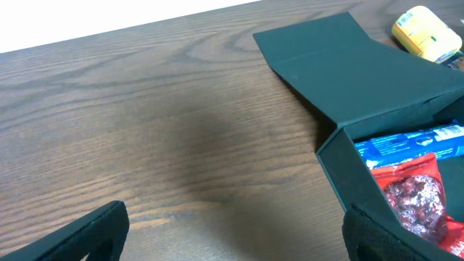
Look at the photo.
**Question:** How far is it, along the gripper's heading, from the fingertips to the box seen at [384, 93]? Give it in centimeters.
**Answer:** Roughly 20.9 centimeters ahead of the tips.

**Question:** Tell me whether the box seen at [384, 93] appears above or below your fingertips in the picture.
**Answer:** The box seen at [384, 93] appears above the fingertips in the picture.

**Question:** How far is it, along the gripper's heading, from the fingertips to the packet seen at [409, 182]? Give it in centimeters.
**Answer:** Roughly 14.7 centimeters ahead of the tips.

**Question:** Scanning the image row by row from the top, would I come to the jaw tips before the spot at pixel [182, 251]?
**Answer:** Yes.

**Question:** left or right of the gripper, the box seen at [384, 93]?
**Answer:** Looks like right.

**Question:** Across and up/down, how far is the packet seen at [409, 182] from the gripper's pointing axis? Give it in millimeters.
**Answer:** The sideways and vertical offset from the gripper's axis to the packet seen at [409, 182] is 206 millimeters right and 101 millimeters down.

